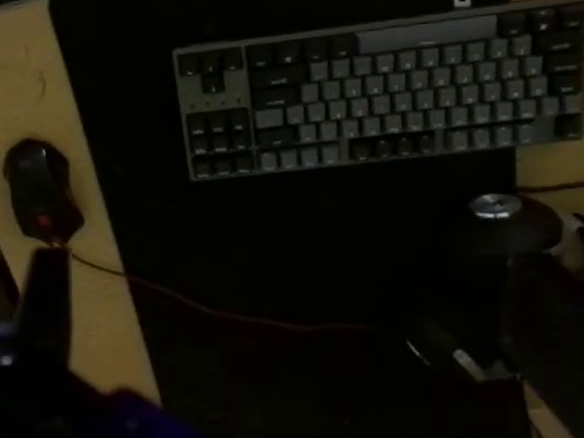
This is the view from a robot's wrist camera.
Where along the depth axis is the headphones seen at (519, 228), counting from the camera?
Approx. 30.0 inches
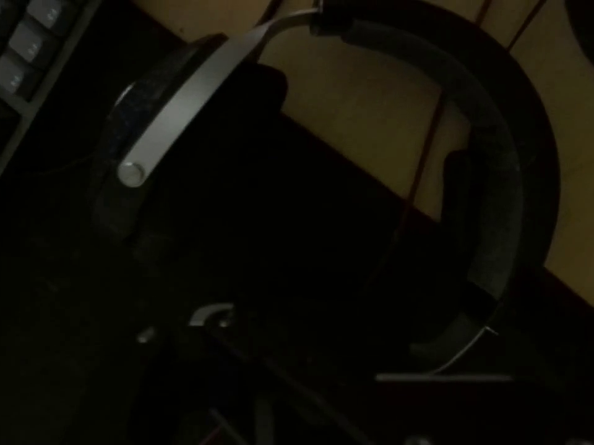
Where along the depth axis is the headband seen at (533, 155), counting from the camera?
Approx. 8.1 inches
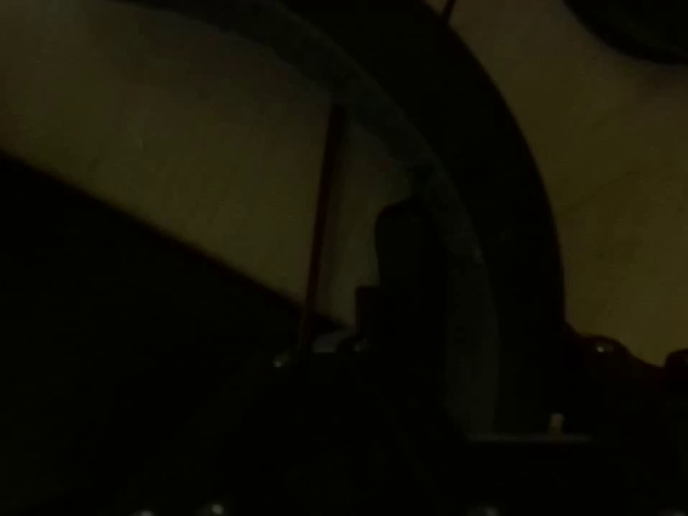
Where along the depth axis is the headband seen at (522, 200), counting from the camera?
Approx. 5.2 inches
